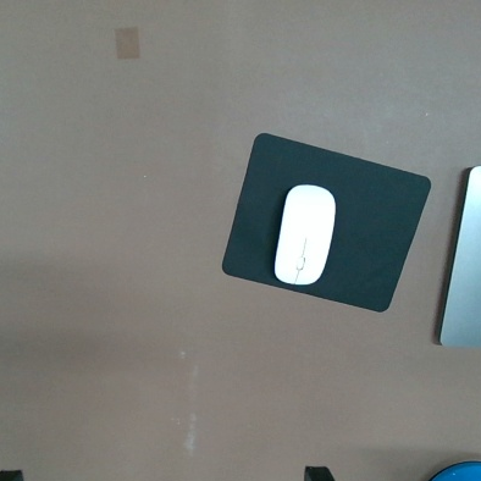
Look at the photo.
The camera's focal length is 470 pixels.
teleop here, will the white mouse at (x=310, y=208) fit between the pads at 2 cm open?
Nope.
